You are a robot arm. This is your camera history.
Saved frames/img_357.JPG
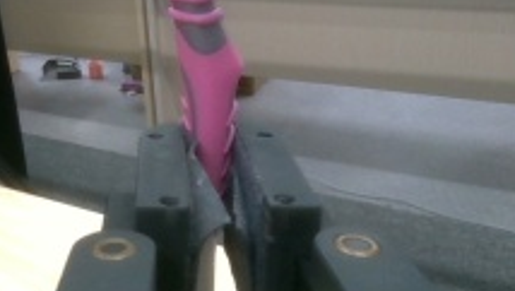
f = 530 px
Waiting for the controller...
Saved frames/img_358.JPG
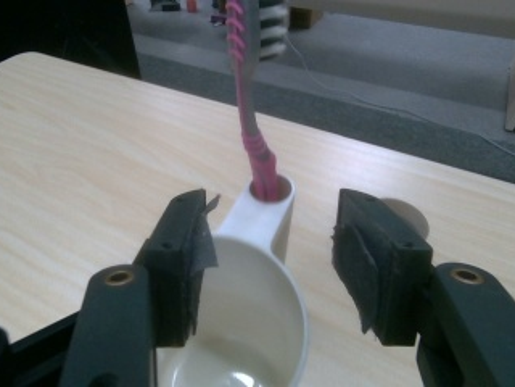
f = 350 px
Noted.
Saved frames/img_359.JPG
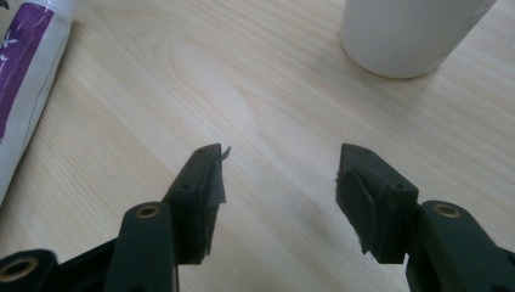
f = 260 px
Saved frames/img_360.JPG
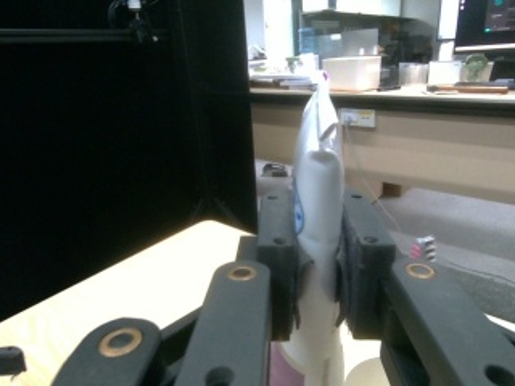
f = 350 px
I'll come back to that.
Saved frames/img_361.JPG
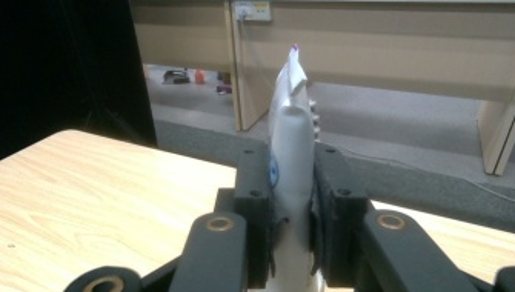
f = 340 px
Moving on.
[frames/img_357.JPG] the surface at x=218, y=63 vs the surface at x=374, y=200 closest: the surface at x=218, y=63
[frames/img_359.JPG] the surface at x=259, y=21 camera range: 0.20 metres
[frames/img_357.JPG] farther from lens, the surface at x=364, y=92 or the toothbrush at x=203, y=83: the surface at x=364, y=92
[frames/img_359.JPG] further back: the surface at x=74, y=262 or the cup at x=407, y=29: the cup at x=407, y=29
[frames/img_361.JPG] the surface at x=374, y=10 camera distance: 1.27 metres
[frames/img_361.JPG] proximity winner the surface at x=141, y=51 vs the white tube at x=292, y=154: the white tube at x=292, y=154
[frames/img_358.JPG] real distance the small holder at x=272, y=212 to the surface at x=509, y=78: 1.93 metres
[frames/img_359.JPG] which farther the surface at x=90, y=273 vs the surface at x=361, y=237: the surface at x=361, y=237
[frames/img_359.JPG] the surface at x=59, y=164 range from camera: 0.17 metres
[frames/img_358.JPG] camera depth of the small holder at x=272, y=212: 0.15 metres
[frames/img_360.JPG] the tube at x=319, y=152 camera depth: 0.08 metres
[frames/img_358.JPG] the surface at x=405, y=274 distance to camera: 0.07 metres
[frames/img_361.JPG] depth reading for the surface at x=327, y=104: 2.08 metres
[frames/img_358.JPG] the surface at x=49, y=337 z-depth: 0.06 metres
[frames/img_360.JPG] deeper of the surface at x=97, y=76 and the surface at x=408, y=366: the surface at x=97, y=76
